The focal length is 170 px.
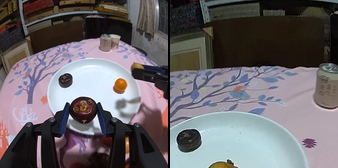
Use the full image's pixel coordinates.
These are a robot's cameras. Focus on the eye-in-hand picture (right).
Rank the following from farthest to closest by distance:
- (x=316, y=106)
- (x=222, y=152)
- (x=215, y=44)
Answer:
1. (x=215, y=44)
2. (x=316, y=106)
3. (x=222, y=152)

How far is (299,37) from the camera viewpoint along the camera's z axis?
3.950 ft

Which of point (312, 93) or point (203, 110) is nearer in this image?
point (203, 110)

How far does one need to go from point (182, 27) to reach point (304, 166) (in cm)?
155.1

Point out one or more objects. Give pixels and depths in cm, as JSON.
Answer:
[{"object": "brown board", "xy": [266, 41], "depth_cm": 126.6}, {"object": "pale framed cabinet", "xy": [180, 54], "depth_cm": 136.2}]

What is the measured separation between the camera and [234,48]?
132.5 centimetres

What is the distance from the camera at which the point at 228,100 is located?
0.433m

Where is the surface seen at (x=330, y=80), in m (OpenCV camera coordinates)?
(0.164, -0.017, 0.354)

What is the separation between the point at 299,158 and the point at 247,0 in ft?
4.017

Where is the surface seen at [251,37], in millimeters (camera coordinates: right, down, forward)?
(-11, -352, 1281)

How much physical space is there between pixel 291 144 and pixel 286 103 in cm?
16.5

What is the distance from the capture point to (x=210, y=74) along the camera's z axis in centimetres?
58.5

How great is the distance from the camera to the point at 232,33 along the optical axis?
1294 millimetres

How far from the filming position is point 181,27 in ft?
4.711

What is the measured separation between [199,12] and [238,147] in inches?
53.87

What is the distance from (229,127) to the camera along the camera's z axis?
31.0 cm

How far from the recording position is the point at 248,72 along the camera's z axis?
22.37 inches

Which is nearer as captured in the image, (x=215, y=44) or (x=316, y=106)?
(x=316, y=106)
